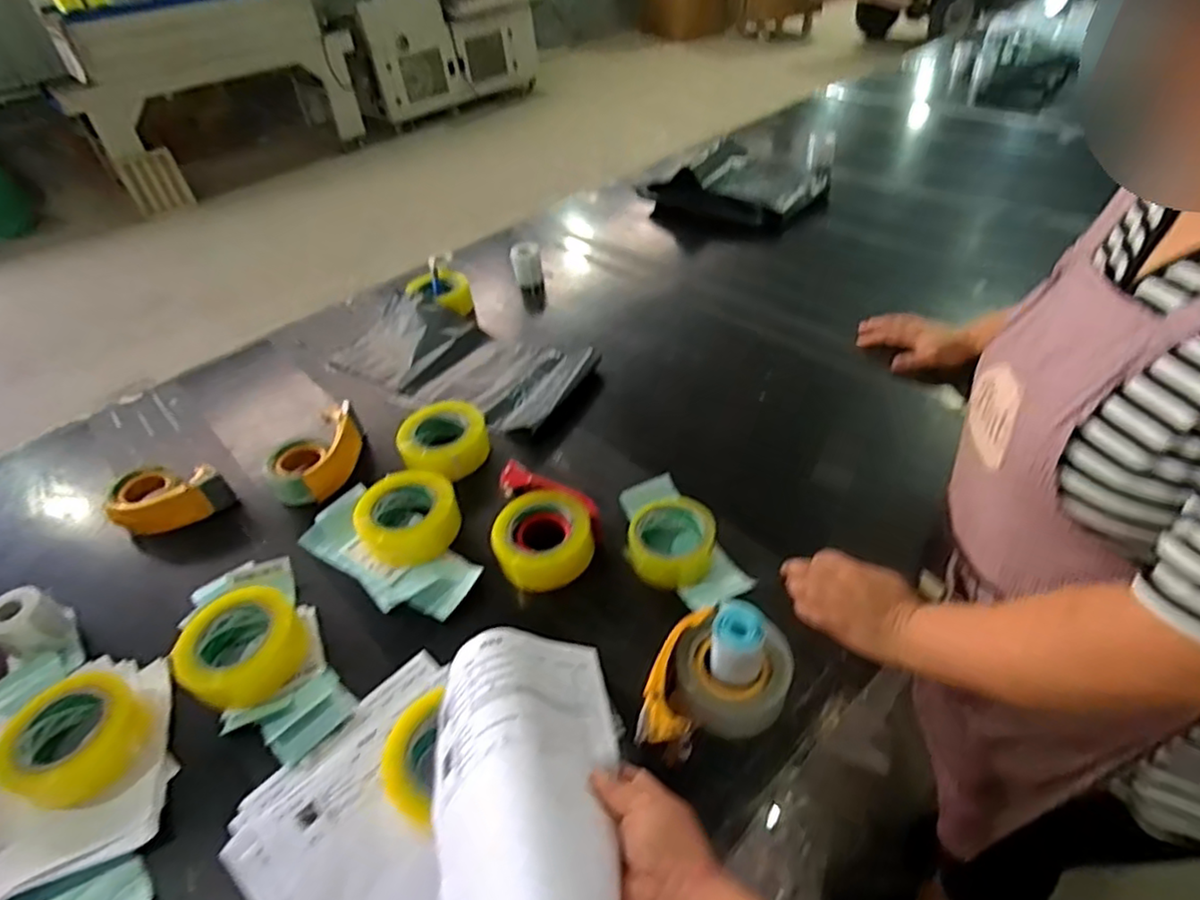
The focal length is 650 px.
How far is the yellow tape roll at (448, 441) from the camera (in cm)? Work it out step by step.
Opposite edges: (395, 442), (490, 442)
Actual span ~ 14.5 cm
Span in pixels = 490 - 395 = 95 px
Distance from the camera = focal length * actual span / span in pixels = 650 * 14.5 / 95 = 99.2 cm
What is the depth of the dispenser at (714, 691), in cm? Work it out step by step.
Opposite edges: (685, 615), (685, 759)
Actual span ~ 14.4 cm
Span in pixels = 759 - 615 = 144 px
Distance from the camera = focal length * actual span / span in pixels = 650 * 14.4 / 144 = 65.0 cm
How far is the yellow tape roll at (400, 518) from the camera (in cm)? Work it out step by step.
Opposite edges: (352, 518), (461, 518)
Actual span ~ 14.6 cm
Span in pixels = 461 - 352 = 109 px
Distance from the camera = focal length * actual span / span in pixels = 650 * 14.6 / 109 = 87.1 cm
